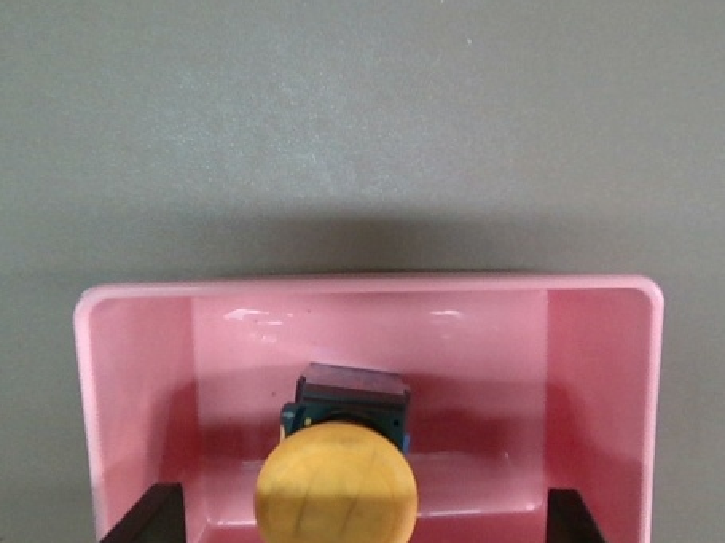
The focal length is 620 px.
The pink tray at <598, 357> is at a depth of 18.1 centimeters.
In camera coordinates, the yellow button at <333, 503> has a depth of 14.1 centimeters.
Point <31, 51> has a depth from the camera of 20.9 centimeters.
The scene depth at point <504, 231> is 21.8 centimeters.
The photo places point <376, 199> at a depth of 21.6 centimeters.
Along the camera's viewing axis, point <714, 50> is 21.2 centimeters out.
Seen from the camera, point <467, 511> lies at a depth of 23.0 centimeters.
